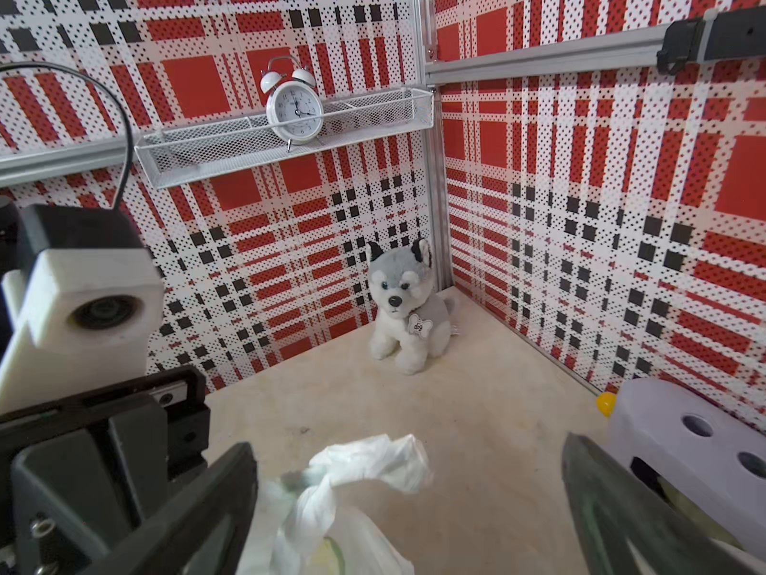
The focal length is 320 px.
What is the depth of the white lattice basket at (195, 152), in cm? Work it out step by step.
True size ≈ 45.1 cm
Opposite edges: (141, 163), (432, 105)
Size in pixels = sqrt((432 - 141)^2 + (163 - 105)^2) = 297 px
Distance from the camera = focal length * true size / size in pixels = 320 * 45.1 / 297 = 48.6 cm
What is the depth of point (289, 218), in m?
0.635
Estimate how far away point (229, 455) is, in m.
0.086
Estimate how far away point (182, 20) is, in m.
0.457
